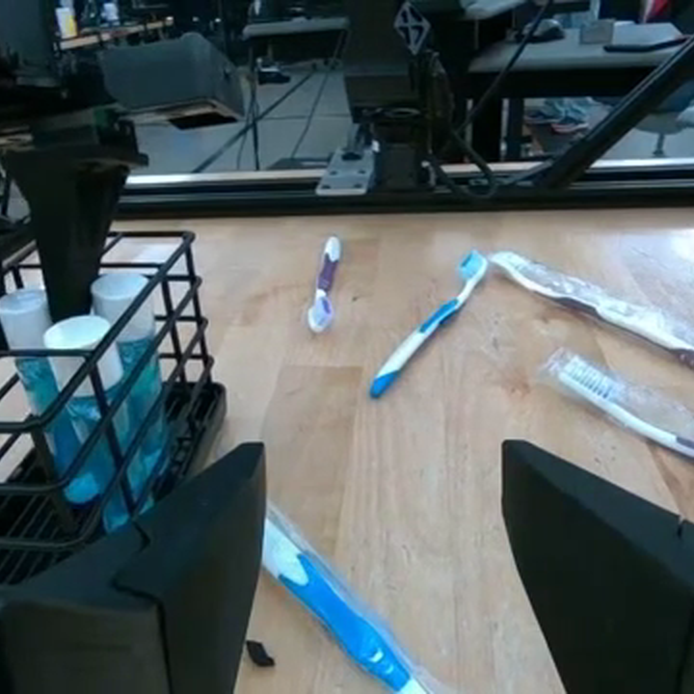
**how far do the fingers have to go forward to get to the blue-and-white toothbrush seen at (473,268)**
0.367 meters.

**From the fingertips, how far forward (along the gripper axis) is the blue bottle seen at (22,309)?**
0.124 meters.

**Tool tip moves 0.4 meters along its heading. Still short of the plastic-wrapped toothbrush seen at (635,405) afterwards?**
Nope.

**Quick one: lateral offset from the jaws to the blue bottle seen at (22,309)?**
Left by 0.121 meters.

**Give the horizontal offset in the image from the fingertips to the plastic-wrapped toothbrush seen at (635,405).**
Right by 0.150 meters.

**Does the end effector need a leftward or rightward shift to align with the blue-and-white toothbrush seen at (473,268)?**
Right.

